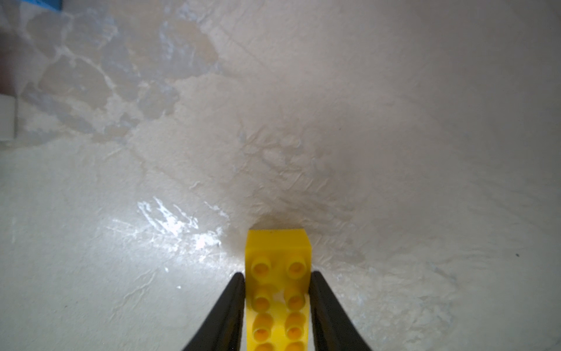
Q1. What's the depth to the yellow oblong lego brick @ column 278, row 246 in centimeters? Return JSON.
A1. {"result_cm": 9.1}

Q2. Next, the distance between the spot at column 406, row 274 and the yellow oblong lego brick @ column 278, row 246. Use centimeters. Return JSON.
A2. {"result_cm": 8.9}

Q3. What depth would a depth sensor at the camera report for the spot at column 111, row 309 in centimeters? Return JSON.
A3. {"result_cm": 11.4}

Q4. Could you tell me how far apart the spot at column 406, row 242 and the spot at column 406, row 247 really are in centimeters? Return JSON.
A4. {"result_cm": 0.3}

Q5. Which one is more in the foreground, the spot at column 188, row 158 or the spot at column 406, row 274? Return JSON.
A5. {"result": "spot at column 188, row 158"}

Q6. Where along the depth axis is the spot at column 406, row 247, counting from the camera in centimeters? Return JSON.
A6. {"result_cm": 11.8}

